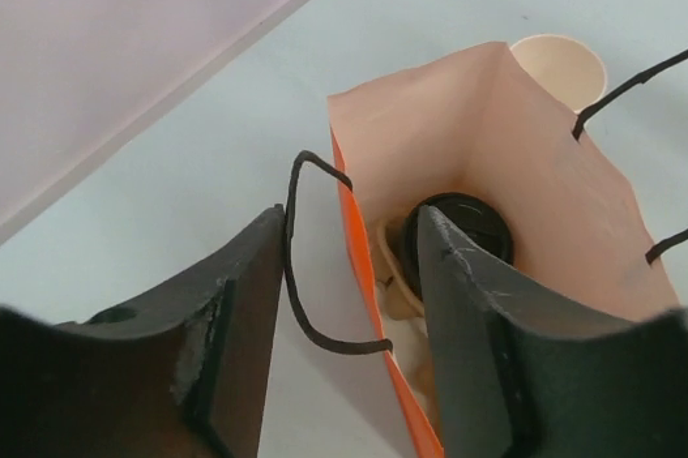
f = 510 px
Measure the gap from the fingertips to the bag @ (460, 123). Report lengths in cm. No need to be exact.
22 cm
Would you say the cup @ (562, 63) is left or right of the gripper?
Right
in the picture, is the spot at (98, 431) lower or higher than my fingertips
Lower
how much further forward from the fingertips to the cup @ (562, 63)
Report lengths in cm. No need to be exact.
29 cm
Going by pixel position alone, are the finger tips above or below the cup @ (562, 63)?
Below
